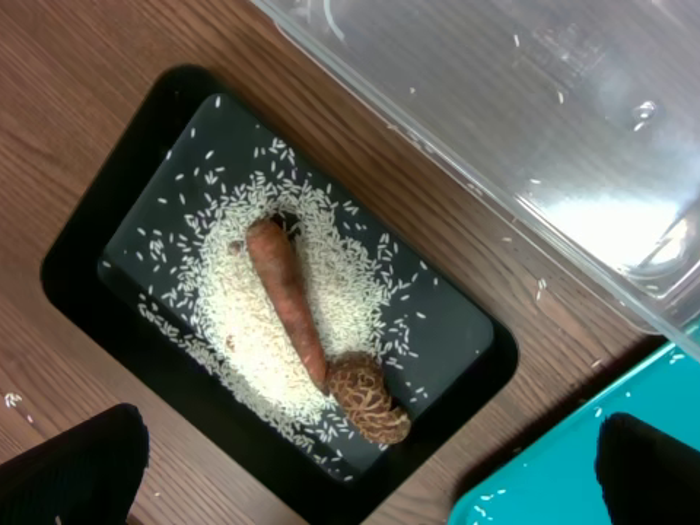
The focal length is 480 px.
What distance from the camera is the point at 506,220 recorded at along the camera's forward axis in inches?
11.55

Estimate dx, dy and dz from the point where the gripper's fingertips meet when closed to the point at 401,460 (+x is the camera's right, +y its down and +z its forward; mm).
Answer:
(32, 103, 232)

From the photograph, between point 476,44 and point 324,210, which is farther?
point 324,210

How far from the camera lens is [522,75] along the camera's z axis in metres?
0.273

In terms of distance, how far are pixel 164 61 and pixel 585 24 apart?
262mm

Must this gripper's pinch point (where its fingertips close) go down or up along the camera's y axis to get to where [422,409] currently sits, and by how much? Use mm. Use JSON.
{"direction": "down", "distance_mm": 67}

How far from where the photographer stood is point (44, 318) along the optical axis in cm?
37.2

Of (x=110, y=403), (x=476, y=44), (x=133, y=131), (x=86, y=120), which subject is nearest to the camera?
(x=476, y=44)

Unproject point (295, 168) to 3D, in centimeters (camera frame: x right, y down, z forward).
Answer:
(-3.5, -6.1, 31.1)

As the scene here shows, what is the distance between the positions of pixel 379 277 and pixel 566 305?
121mm

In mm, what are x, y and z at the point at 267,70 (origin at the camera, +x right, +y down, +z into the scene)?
(-52, -122, 304)

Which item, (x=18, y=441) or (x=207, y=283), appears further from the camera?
(x=18, y=441)

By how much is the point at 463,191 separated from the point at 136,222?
22.7cm

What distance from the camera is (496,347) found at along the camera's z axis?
30.7cm

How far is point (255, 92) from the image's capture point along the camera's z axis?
1.012ft

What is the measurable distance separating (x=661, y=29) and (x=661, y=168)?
0.077m

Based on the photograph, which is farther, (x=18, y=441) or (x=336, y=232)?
(x=18, y=441)

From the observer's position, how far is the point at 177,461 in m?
0.374

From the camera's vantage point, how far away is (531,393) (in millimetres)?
311

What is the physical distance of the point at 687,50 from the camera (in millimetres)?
254

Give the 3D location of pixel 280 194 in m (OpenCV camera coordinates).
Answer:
(-0.045, -0.045, 0.316)

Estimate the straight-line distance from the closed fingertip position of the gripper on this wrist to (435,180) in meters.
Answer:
0.225

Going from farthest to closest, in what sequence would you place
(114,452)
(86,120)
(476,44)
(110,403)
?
1. (110,403)
2. (86,120)
3. (476,44)
4. (114,452)

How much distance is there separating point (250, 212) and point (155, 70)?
0.366 feet

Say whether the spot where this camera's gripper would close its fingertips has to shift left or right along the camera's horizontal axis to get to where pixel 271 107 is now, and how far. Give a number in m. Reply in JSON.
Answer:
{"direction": "left", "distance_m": 0.054}

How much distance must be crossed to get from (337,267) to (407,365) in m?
0.082

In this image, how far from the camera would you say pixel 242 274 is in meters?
0.329
